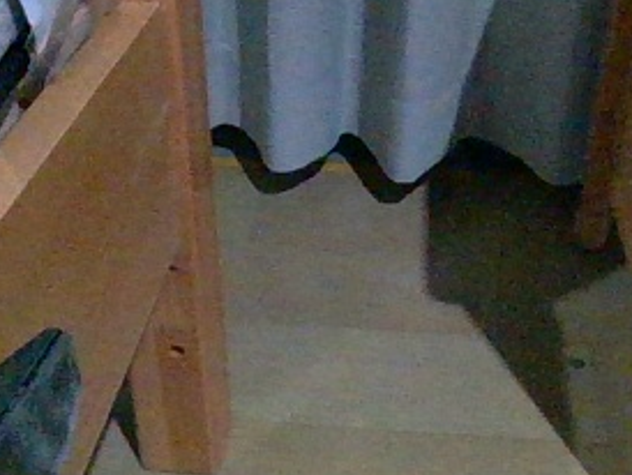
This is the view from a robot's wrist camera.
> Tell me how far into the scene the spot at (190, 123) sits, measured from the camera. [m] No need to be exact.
0.54
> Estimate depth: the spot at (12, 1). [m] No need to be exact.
0.38
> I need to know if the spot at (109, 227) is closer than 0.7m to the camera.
yes
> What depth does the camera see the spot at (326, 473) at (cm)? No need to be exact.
72
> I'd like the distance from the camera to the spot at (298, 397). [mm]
785
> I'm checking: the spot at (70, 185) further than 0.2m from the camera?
yes
